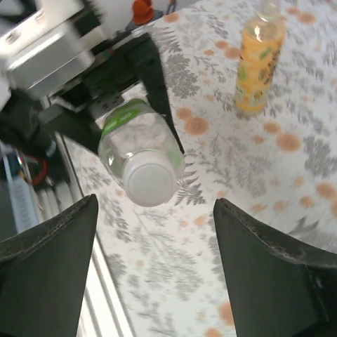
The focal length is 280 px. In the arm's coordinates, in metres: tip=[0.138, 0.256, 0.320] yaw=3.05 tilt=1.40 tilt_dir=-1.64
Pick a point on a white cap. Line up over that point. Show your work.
White cap: at (151, 184)
Where the gripper would land: (189, 283)
Gap right in the picture ≈ -0.004 m
Gap up in the picture ≈ 0.016 m
Picture right, in the arm's axes = (cos(yaw), sin(yaw)) = (cos(3.05), sin(3.05)) = (-0.996, 0.091)
Picture up, in the arm's axes = (-sin(yaw), cos(yaw)) = (-0.091, -0.996)
Move = gap right × picture right + gap up × picture up = -0.004 × (-0.996, 0.091) + 0.016 × (-0.091, -0.996) = (0.003, -0.016) m
Target = tip + move = (0.138, 0.256) + (0.003, -0.016) = (0.141, 0.240) m
Length of the move = √(0.003² + (-0.016)²) = 0.016 m
Lined up before moving (within 0.02 m)? 0.016 < 0.02, so yes
